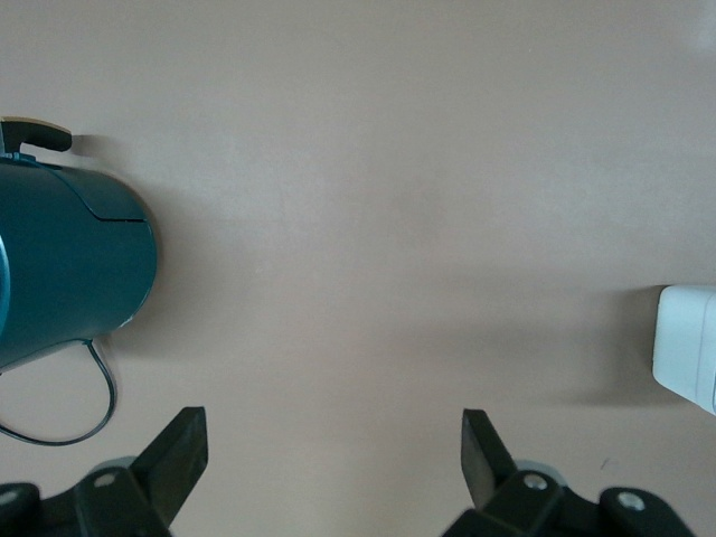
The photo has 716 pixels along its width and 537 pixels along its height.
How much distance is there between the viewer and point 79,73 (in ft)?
1.901

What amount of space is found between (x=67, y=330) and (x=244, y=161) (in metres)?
0.294

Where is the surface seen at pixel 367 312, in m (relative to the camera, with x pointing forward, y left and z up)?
(0.608, -0.008, -0.055)

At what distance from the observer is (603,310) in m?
0.602

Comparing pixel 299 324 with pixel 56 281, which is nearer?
pixel 56 281

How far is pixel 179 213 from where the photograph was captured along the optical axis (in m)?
0.598

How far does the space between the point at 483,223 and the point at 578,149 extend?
0.160m

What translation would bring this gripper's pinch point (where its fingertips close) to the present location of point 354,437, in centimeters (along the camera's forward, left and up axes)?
(46.3, 0.0, -17.6)

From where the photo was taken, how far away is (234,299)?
0.609 metres

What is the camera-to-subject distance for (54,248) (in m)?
0.406

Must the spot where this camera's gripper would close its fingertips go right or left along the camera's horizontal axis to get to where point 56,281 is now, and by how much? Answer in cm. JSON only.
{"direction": "left", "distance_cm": 27.9}

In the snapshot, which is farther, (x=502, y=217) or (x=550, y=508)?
(x=502, y=217)

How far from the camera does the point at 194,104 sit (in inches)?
22.92

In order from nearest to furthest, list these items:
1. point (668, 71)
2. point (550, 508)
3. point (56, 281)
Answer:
point (550, 508) → point (56, 281) → point (668, 71)

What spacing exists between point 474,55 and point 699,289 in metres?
0.415

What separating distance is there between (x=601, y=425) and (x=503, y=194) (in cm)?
36.3

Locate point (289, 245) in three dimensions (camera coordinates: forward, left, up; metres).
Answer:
(0.600, 0.100, 0.038)

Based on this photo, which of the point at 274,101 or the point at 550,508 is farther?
the point at 274,101

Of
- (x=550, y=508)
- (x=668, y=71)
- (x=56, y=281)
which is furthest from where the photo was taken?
(x=668, y=71)

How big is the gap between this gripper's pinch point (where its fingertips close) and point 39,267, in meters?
0.363

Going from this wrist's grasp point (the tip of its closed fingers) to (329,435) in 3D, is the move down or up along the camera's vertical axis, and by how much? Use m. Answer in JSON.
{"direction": "down", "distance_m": 0.173}

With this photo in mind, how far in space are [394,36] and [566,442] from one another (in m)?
0.616

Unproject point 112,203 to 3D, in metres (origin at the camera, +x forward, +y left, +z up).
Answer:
(0.528, 0.305, 0.086)

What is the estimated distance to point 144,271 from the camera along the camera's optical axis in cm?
56.7

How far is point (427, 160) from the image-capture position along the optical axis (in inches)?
23.04

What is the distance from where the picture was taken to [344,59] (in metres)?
0.574

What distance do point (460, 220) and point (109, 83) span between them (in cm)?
51.1
